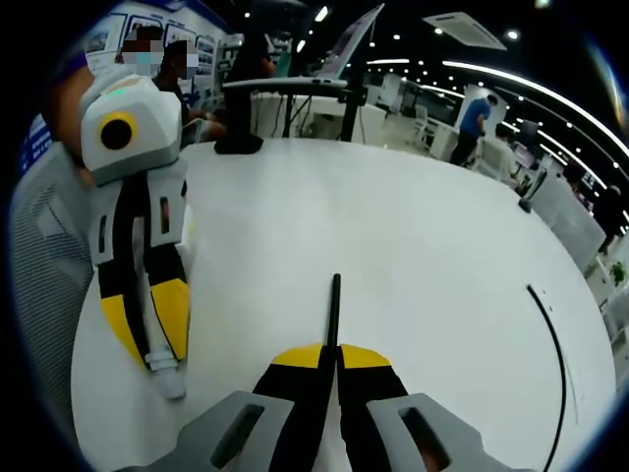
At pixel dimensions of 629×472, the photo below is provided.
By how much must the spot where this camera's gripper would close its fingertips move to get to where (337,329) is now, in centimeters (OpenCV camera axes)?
(0.5, -0.3, 1.1)

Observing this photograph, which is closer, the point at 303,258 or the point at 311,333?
the point at 311,333

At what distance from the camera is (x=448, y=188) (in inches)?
15.18

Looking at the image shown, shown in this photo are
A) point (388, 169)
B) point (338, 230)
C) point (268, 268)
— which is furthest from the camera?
point (388, 169)

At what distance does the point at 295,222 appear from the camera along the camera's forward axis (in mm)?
220

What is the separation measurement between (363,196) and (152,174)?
9.91 inches

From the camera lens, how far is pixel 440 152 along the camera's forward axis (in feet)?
10.108

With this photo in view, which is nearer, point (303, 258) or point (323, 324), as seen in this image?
point (323, 324)

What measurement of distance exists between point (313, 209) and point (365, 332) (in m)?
0.152

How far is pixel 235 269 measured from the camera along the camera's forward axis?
0.165m

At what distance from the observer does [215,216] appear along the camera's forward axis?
0.683 feet

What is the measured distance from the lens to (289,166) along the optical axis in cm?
32.1

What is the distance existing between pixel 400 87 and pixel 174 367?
19.571ft

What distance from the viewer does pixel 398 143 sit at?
357.2 centimetres

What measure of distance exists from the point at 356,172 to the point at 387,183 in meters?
0.057

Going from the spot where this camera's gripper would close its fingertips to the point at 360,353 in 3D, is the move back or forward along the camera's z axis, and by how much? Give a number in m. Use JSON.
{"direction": "back", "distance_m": 0.033}

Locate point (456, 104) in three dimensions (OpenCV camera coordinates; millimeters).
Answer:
(3446, -3661, 3669)

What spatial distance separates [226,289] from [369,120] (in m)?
1.861

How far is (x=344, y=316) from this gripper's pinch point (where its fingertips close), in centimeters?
2.9

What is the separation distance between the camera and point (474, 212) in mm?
330

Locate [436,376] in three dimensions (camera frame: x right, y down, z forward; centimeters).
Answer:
(8.6, 10.0, 11.8)

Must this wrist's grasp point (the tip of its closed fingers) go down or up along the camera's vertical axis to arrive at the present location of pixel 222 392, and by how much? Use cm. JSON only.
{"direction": "down", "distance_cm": 3.0}

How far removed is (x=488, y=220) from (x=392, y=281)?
0.320m

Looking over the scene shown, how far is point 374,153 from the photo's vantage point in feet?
1.447

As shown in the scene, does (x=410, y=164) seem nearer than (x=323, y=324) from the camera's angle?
No

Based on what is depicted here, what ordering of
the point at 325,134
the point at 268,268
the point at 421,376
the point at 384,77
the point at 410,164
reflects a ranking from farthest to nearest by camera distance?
1. the point at 384,77
2. the point at 325,134
3. the point at 410,164
4. the point at 268,268
5. the point at 421,376

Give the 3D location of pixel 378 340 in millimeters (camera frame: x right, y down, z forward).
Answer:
(40, 70, 138)
